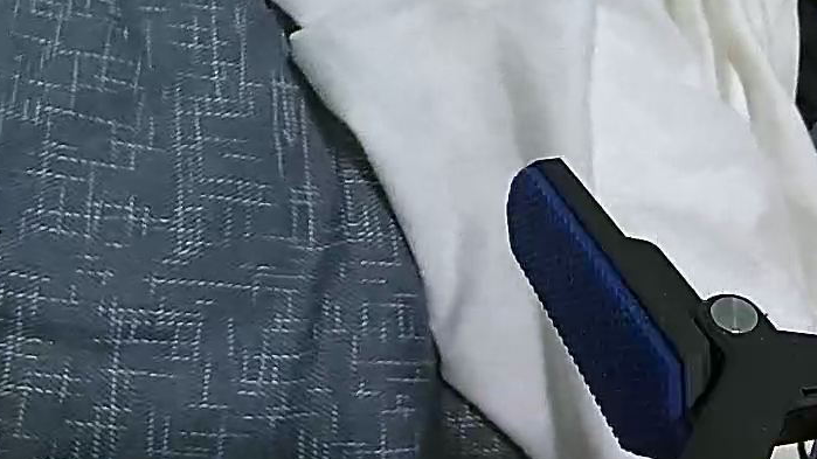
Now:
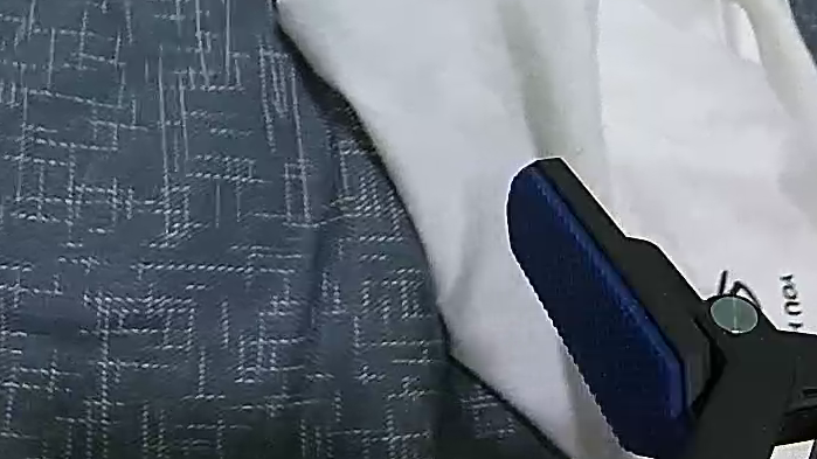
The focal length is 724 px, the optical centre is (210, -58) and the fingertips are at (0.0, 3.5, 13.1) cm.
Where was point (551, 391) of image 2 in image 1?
[534, 414]
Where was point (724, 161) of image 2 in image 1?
[706, 201]
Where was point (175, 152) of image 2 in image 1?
[190, 174]
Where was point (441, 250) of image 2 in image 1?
[436, 276]
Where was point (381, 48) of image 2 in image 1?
[387, 84]
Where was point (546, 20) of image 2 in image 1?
[544, 64]
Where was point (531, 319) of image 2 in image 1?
[517, 343]
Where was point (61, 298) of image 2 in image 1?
[76, 307]
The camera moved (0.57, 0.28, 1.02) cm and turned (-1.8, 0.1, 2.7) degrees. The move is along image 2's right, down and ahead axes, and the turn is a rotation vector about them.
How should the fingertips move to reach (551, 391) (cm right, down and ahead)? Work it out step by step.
In image 1: (534, 414)
Lens distortion: too large to triangulate
Depth ~ 13.6 cm
Right of the camera ~ 8.3 cm
Down from the camera ~ 10.9 cm
Offset = (right, down, depth) - fingertips = (8.3, 10.9, 13.6) - (0.0, 3.5, 13.1) = (8.3, 7.4, 0.5) cm
Would the fingertips close on that exact spot? no
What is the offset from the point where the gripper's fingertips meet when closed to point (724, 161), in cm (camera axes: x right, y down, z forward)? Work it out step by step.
In image 1: (706, 201)
Lens distortion: too large to triangulate
Depth ~ 14.3 cm
Right of the camera ~ 13.0 cm
Down from the camera ~ 5.6 cm
Offset = (right, down, depth) - fingertips = (13.0, 5.6, 14.3) - (0.0, 3.5, 13.1) = (13.0, 2.1, 1.2) cm
Would the fingertips close on that exact spot? no
